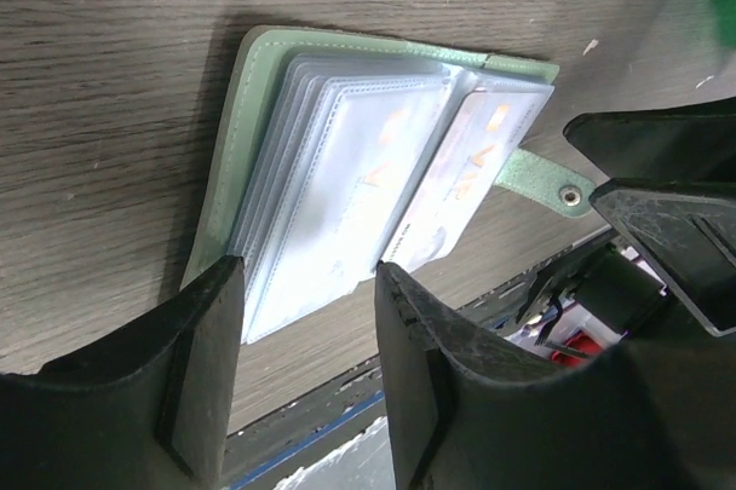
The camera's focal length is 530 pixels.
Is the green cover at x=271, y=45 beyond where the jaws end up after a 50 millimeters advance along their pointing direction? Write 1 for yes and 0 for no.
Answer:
0
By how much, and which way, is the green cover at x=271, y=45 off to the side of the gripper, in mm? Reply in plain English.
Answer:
Something like 8 millimeters left.
